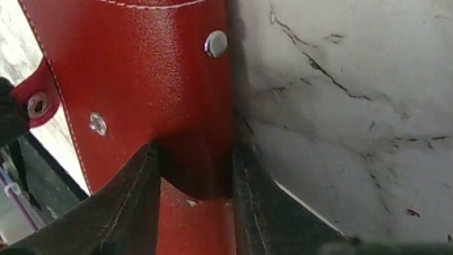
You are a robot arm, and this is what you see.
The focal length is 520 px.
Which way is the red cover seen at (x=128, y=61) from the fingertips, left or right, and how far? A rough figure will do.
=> 2 centimetres left.
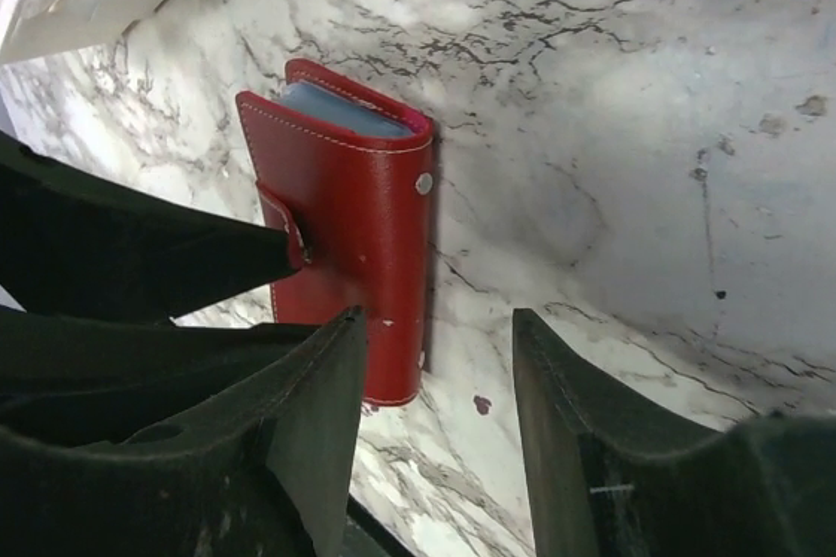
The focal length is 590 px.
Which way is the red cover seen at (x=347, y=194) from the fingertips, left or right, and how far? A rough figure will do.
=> 3 centimetres left.
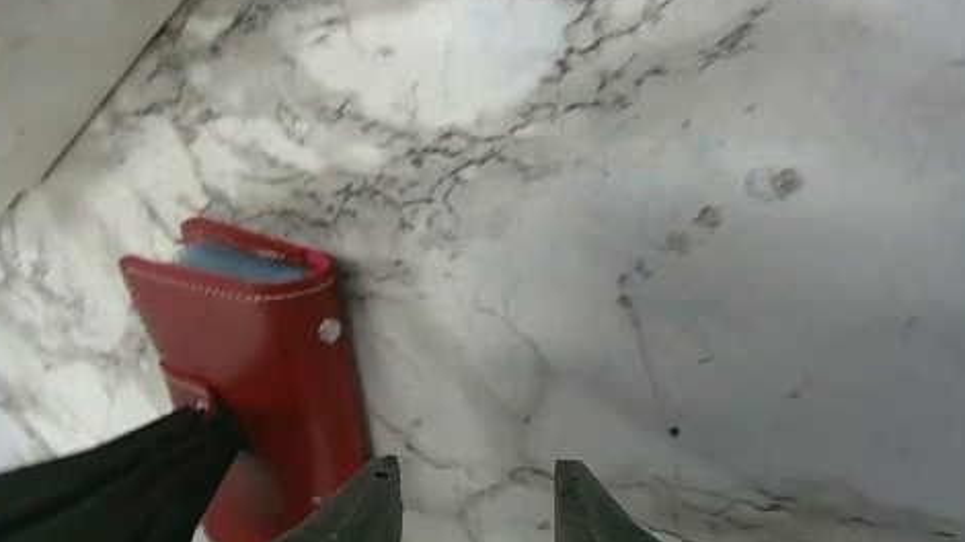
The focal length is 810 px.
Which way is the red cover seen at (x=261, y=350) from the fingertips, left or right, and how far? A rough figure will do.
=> 6 centimetres left.
